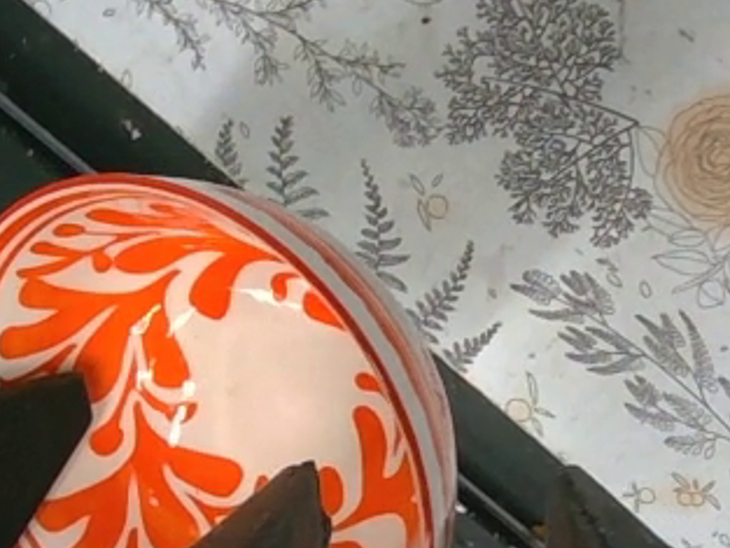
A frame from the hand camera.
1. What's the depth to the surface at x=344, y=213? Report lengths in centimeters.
~33.7 centimeters
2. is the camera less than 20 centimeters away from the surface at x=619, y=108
no
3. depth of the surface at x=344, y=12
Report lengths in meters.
~0.325 meters
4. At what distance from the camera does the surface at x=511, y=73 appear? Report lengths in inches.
~12.5 inches
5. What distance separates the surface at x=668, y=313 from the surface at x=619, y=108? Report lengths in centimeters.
~6.7 centimeters
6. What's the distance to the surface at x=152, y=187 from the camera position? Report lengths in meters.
~0.179 meters
